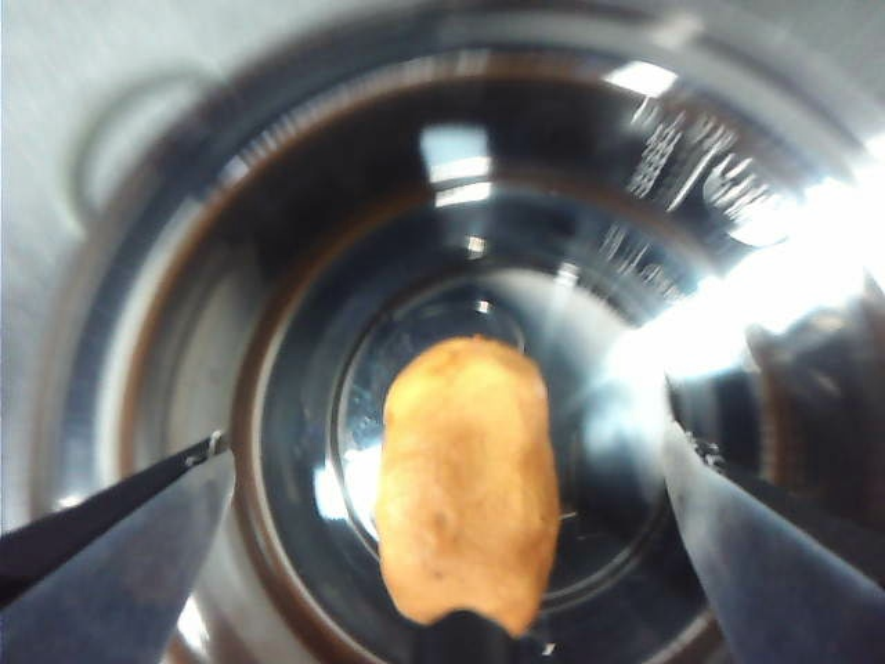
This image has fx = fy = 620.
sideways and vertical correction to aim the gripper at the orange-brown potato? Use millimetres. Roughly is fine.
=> right 4 mm and down 20 mm
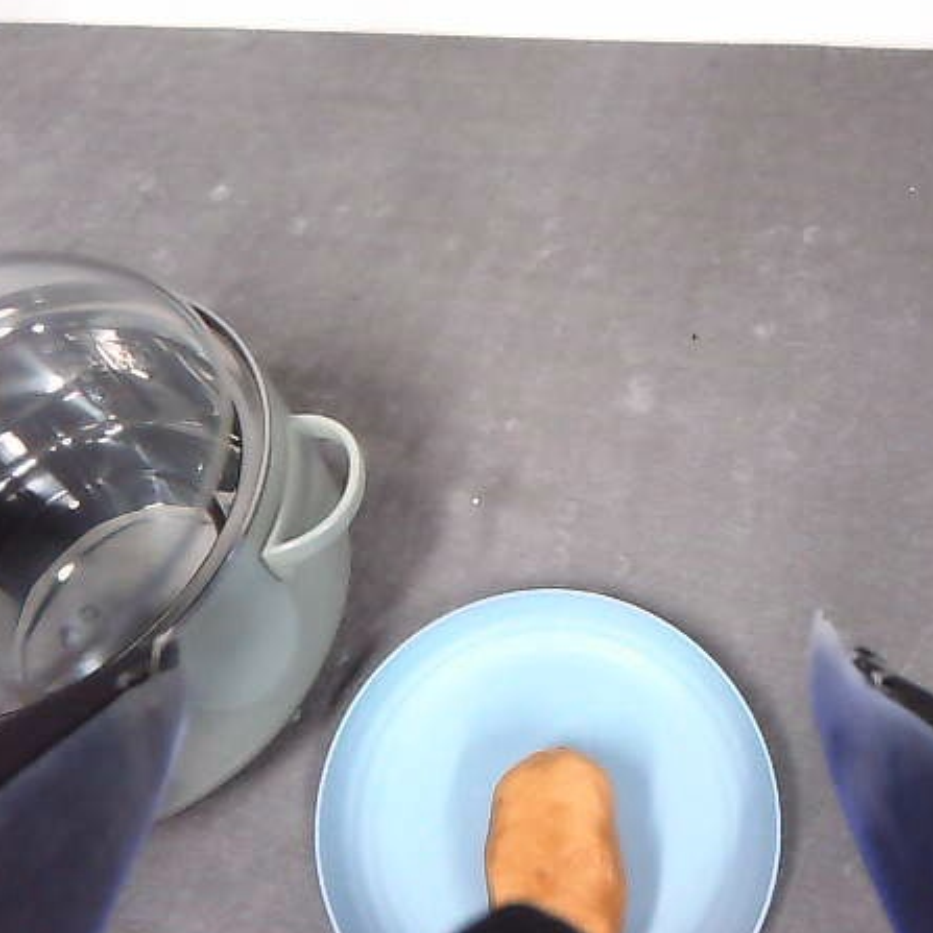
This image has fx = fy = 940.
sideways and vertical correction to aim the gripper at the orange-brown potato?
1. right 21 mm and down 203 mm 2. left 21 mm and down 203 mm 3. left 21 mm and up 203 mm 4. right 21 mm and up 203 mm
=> 1
